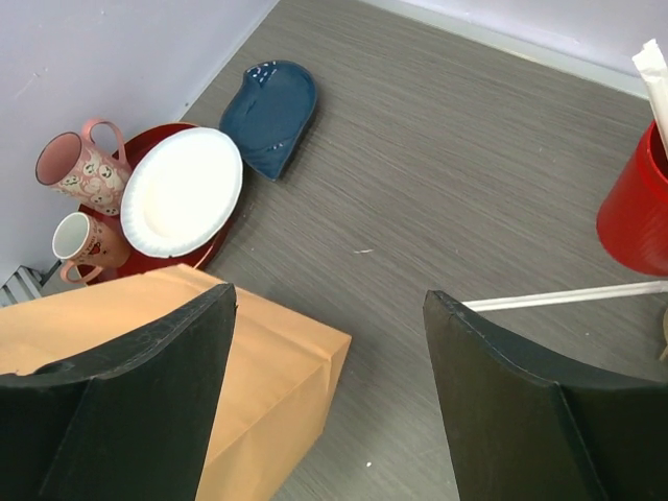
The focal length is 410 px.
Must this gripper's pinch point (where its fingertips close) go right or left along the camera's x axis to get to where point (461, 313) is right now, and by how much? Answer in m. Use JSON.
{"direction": "right", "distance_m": 0.038}

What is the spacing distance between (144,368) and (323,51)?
659 millimetres

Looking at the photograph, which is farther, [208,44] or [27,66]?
[208,44]

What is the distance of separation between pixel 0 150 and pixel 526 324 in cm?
75.3

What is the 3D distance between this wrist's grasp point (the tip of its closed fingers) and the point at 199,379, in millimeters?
54

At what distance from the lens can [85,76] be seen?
0.626 meters

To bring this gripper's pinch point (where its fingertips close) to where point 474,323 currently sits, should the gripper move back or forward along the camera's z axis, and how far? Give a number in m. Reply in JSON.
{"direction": "back", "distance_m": 0.043}

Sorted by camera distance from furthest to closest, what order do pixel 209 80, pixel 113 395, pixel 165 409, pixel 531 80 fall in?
1. pixel 209 80
2. pixel 531 80
3. pixel 165 409
4. pixel 113 395

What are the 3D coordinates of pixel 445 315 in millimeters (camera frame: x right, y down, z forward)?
(33, 20, 122)

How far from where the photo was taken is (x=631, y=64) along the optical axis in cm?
47.6

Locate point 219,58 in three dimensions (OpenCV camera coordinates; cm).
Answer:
(-21.8, -35.9, 76.2)

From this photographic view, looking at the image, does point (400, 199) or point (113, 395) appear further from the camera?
point (400, 199)

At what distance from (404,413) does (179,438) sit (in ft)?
1.245

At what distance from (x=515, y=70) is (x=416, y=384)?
41.4 centimetres

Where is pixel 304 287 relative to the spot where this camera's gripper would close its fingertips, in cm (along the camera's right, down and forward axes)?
(-3.7, 3.0, 37.4)

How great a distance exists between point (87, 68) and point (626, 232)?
2.445ft

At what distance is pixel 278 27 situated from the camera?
0.698 metres

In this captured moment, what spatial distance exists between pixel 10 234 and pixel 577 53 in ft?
2.917

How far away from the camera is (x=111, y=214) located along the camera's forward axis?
2.148 feet

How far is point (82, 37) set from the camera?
59.5cm

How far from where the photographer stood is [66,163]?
1.943 ft

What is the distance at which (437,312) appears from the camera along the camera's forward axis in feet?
0.430

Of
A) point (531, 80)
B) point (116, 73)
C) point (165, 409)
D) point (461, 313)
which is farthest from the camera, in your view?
point (116, 73)

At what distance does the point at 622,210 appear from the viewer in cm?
36.7

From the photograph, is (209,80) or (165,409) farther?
(209,80)

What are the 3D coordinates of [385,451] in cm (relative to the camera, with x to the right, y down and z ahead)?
(5.3, 21.3, 43.0)

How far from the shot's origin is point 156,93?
721 mm
